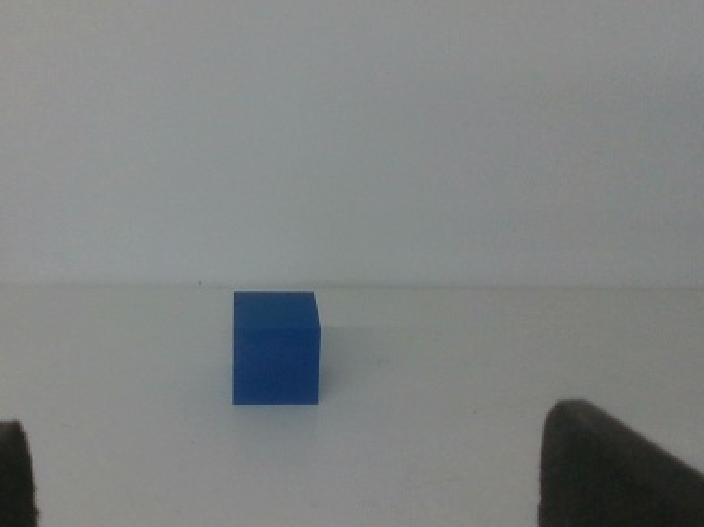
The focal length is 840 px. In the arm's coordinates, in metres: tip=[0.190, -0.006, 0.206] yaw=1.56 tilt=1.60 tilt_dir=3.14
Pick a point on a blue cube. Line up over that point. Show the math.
Blue cube: pixel (277, 349)
Spot straight below the gripper: below the image
Gap right in the image ≈ 0.002 m
Gap up in the image ≈ 0.330 m
Image right, in the arm's axes = (cos(yaw), sin(yaw)) = (cos(1.56), sin(1.56)) = (0.011, 1.000)
Image up, in the arm's axes = (-sin(yaw), cos(yaw)) = (-1.000, 0.011)
Move = gap right * image right + gap up * image up = 0.002 * (0.011, 1.000) + 0.330 * (-1.000, 0.011) = (-0.330, 0.006) m
Goal = tip + move = (0.190, -0.006) + (-0.330, 0.006) = (-0.140, 0.000) m
Distance to move = sqrt((-0.330)^2 + 0.006^2) = 0.330 m
Lined up before the move (within 0.02 m)? 0.330 >= 0.02, so no
